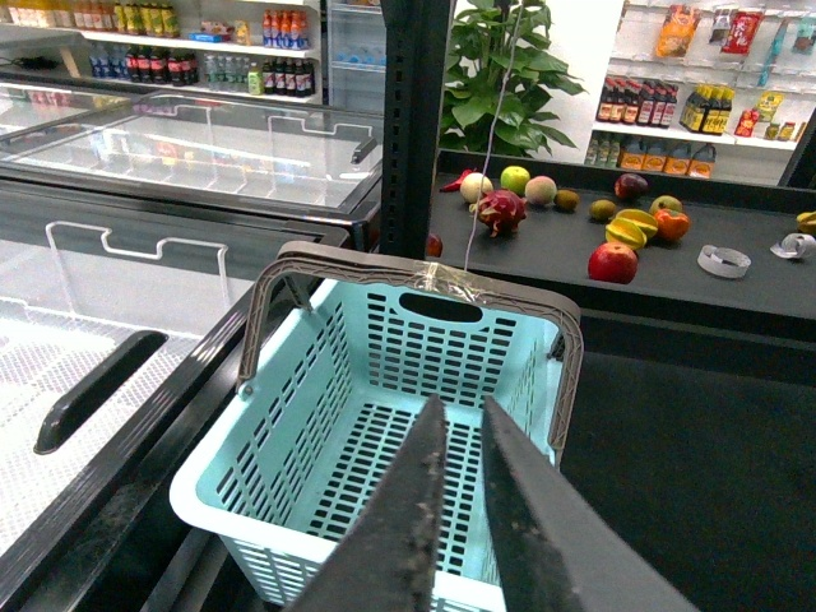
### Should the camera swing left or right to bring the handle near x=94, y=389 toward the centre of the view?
Left

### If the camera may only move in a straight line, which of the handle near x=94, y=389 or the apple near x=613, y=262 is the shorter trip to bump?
The handle

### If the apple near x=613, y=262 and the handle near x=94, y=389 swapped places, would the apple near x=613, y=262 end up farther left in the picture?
Yes

